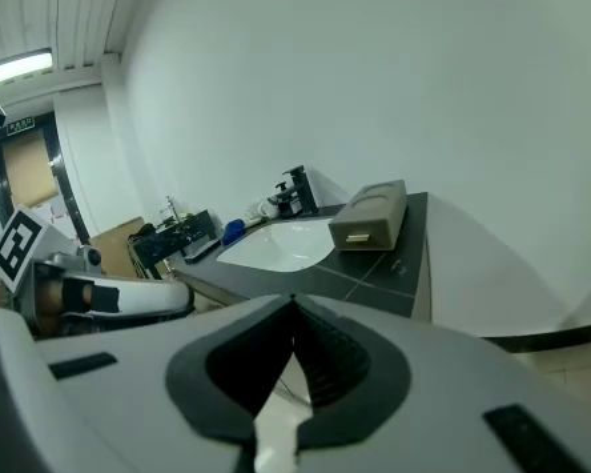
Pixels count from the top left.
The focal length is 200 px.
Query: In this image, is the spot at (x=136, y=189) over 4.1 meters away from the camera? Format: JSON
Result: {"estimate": false}
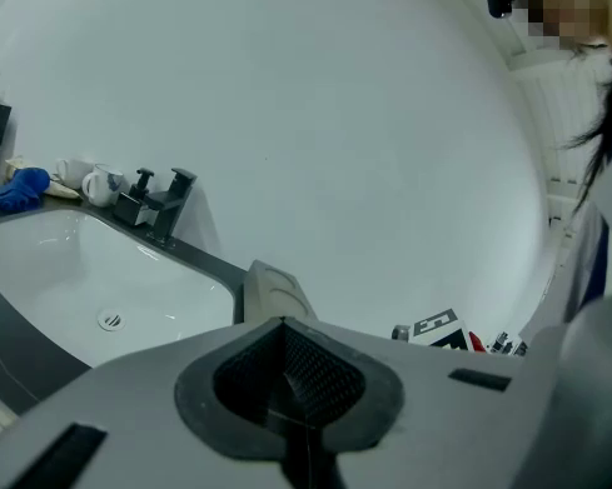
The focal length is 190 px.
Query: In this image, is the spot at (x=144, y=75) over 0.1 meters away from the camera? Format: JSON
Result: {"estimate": true}
